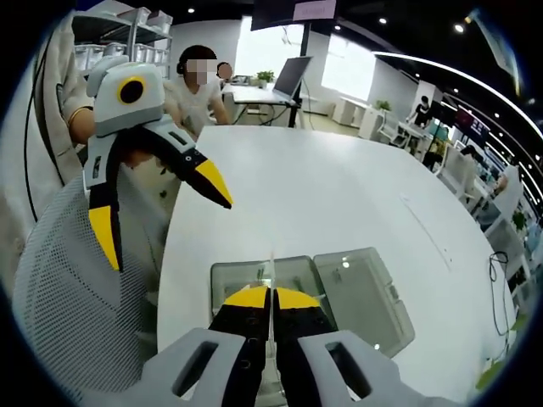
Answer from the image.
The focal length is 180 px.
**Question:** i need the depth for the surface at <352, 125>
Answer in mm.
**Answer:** Somewhere near 4058 millimeters.

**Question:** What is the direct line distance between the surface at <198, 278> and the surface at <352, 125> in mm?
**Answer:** That's roughly 4979 millimeters.

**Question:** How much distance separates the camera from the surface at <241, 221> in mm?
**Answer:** The camera is 296 millimeters from the surface at <241, 221>.

